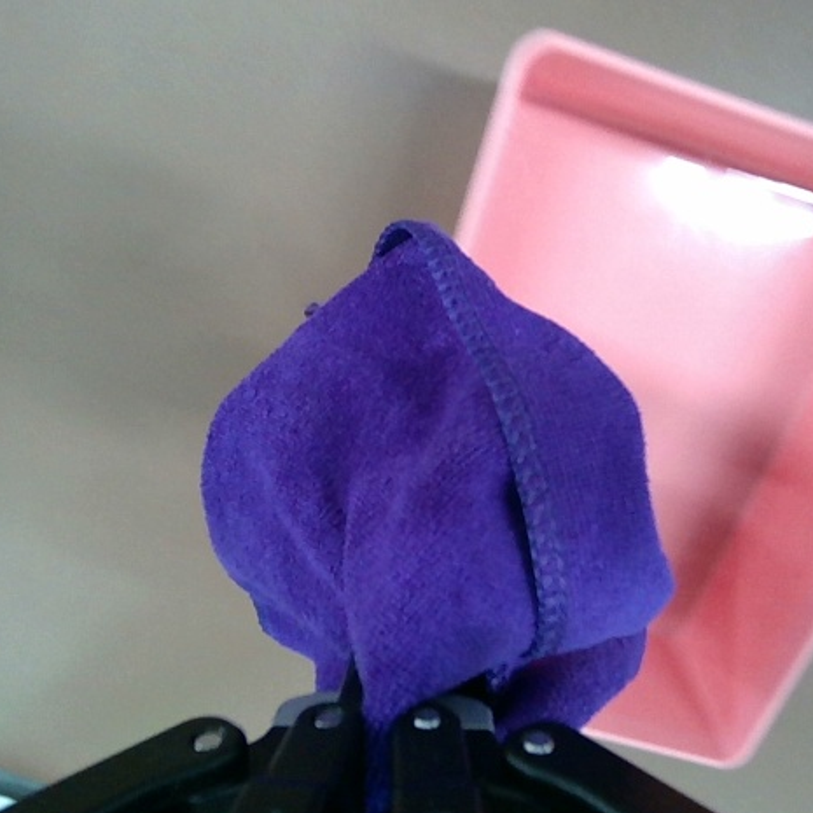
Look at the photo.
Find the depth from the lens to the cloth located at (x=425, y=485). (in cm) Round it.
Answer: 13 cm
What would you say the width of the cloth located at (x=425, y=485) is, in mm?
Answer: 107 mm
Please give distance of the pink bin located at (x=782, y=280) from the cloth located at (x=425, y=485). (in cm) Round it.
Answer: 33 cm
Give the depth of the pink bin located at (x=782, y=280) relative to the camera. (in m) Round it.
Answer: 0.38 m
